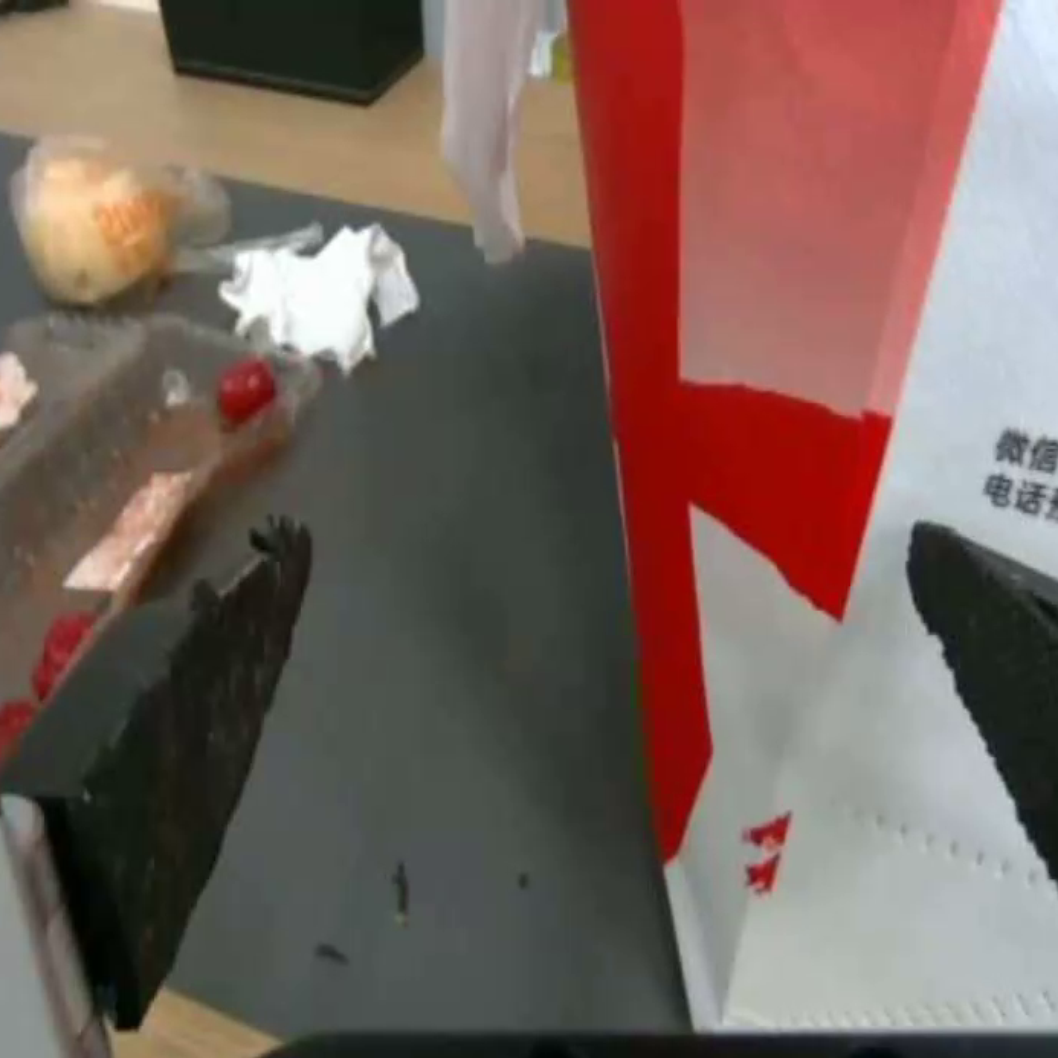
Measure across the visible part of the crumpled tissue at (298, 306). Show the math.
Real size: about 10.3 cm
Opposite edges: (236, 321), (412, 281)
Apparent size = sqrt((412 - 236)^2 + (321 - 281)^2) = 180 px
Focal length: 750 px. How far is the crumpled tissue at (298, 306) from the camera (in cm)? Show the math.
Distance = focal length * real size / apparent size = 750 * 10.3 / 180 = 42.9 cm
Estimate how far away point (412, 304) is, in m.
0.45
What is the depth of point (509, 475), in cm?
38.0
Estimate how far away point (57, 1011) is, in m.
0.06
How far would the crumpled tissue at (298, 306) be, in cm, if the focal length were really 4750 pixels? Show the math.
Distance = focal length * real size / apparent size = 4750 * 10.3 / 180 = 271.8 cm
